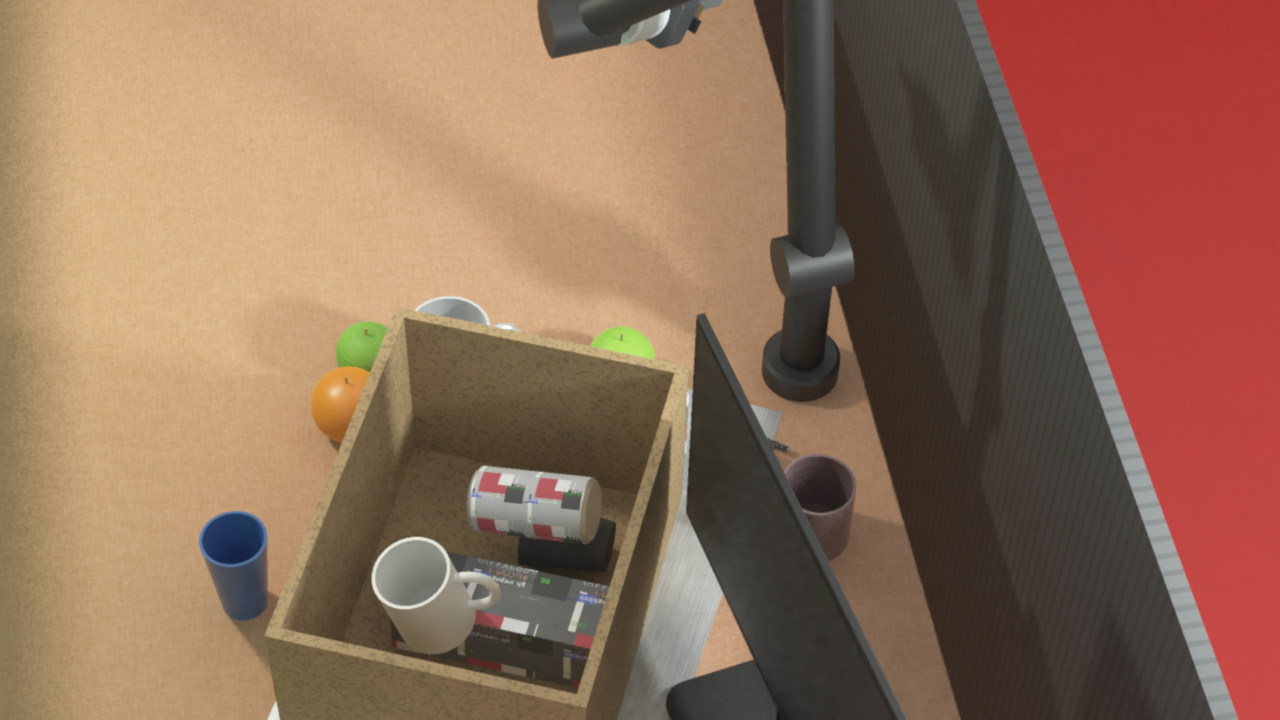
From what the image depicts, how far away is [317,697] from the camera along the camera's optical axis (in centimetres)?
234.8

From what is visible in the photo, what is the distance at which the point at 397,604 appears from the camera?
245.1cm

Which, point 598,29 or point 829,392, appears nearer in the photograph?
point 598,29

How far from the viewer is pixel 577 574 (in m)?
2.592

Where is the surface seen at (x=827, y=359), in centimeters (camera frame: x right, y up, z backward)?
(20.2, 0.1, -273.3)

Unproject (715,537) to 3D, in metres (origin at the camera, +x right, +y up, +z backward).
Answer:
(0.073, -0.172, -2.455)

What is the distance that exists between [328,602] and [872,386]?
108.5 cm

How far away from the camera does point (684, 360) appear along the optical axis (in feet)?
9.101

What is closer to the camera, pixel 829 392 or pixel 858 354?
pixel 829 392

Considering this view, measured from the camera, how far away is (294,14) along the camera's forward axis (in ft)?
10.181

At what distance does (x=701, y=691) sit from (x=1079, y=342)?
507 millimetres

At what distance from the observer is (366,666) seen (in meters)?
2.281

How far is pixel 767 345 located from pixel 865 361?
2.052 feet

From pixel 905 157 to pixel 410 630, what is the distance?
930 millimetres

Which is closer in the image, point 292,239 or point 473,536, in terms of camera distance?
point 473,536

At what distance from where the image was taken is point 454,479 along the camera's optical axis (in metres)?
2.664

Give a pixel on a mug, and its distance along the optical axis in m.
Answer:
(428, 595), 2.471 m

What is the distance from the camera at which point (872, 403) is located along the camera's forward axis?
3338 millimetres
